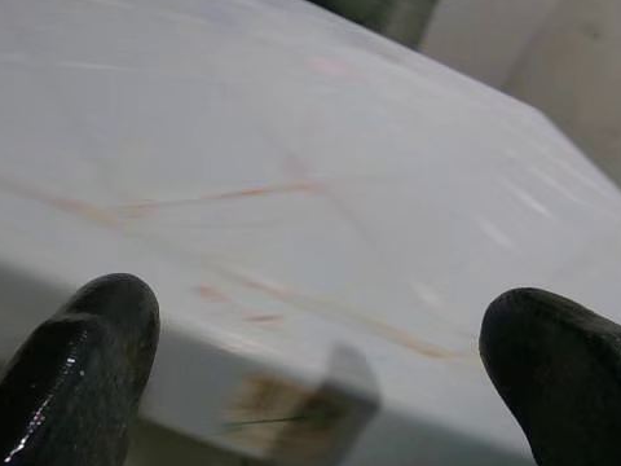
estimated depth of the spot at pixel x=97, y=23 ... 11.9in
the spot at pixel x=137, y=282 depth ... 3.7in
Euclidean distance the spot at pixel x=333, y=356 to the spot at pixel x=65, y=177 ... 4.0in
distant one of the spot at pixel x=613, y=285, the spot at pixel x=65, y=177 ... the spot at pixel x=613, y=285
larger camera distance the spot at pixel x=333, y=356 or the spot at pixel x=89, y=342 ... the spot at pixel x=333, y=356
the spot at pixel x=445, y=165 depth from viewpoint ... 14.9in
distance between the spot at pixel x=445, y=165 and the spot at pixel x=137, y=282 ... 12.4in
